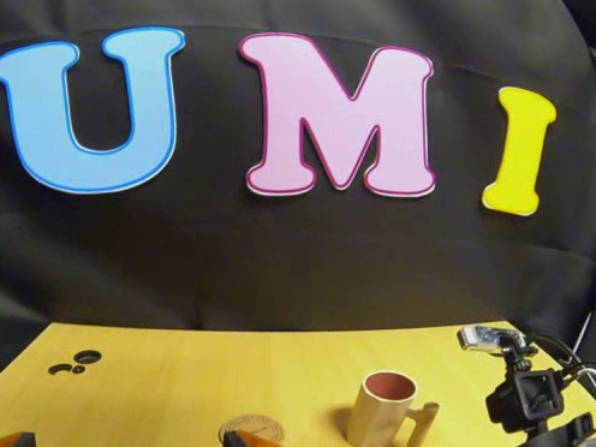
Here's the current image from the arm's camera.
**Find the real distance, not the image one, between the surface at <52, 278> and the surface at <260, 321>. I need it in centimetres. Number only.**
43.7

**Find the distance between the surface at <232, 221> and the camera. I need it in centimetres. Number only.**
66.8

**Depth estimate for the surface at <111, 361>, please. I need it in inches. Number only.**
23.2

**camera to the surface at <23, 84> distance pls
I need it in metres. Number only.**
0.494

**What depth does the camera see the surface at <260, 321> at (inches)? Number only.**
30.2

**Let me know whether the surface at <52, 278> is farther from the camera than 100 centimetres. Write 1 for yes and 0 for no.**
0

